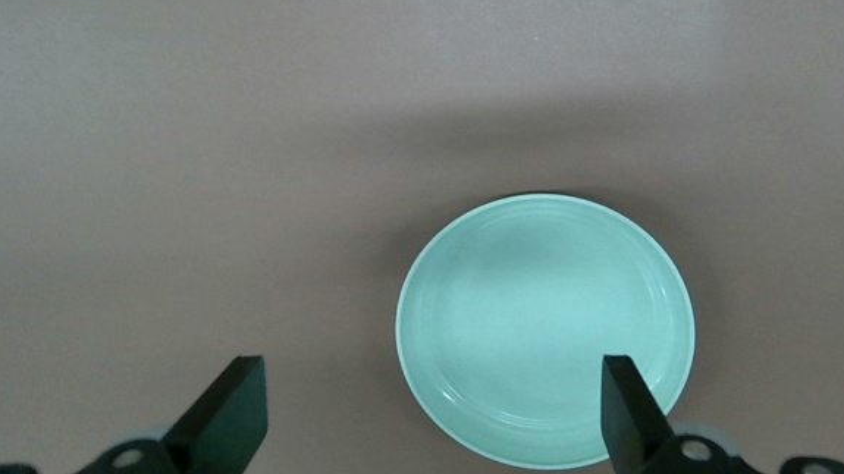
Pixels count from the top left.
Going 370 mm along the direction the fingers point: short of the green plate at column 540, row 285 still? No.
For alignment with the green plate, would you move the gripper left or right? right
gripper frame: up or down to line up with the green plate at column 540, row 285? Down.
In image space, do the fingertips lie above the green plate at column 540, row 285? No.
